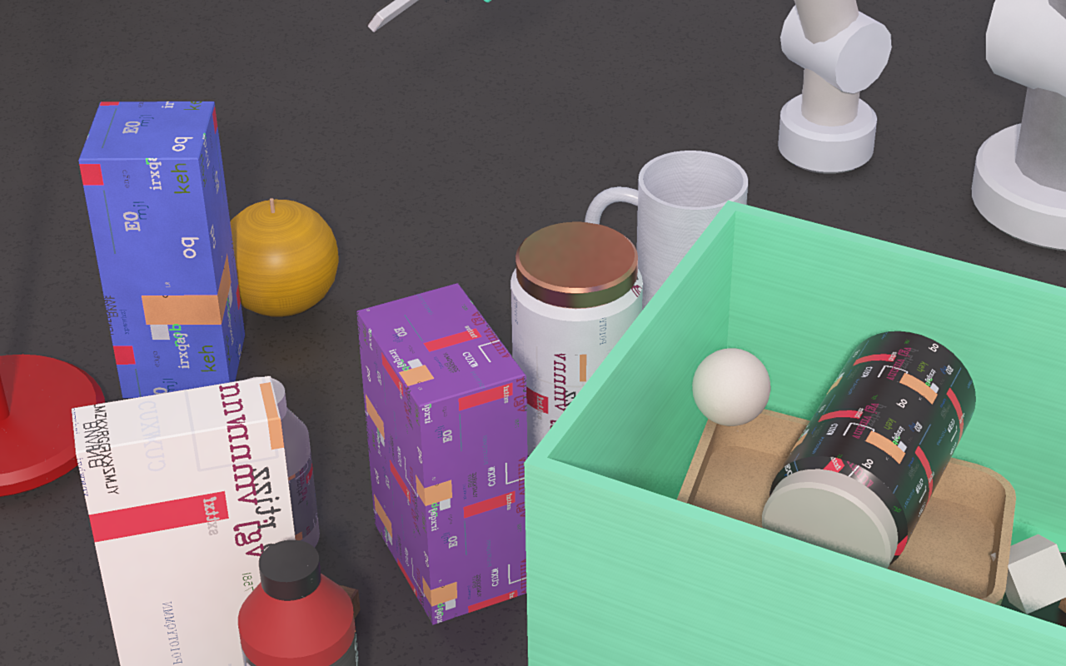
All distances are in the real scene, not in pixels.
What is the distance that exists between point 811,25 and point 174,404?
2.079 feet

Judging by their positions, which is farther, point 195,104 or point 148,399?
point 195,104

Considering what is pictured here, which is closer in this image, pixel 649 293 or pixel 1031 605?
pixel 1031 605

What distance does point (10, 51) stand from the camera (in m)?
1.614

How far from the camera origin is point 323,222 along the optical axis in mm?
1289

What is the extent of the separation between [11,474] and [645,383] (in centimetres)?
40.2

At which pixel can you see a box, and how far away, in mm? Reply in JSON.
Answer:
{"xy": [183, 514], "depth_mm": 958}

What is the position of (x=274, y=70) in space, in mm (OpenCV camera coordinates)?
(-216, -220, 1582)

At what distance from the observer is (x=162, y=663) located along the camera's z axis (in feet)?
3.331

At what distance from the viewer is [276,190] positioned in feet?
4.711

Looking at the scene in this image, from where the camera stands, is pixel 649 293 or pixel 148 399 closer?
pixel 148 399

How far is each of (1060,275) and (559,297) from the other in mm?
432

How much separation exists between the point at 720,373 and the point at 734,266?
12.3 centimetres

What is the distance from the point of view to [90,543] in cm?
113.0

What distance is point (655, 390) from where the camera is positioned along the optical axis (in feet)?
3.462

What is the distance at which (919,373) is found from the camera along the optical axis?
100.1cm

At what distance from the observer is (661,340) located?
1.042m

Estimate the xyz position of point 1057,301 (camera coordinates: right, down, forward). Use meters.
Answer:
(0.287, -0.017, 1.033)
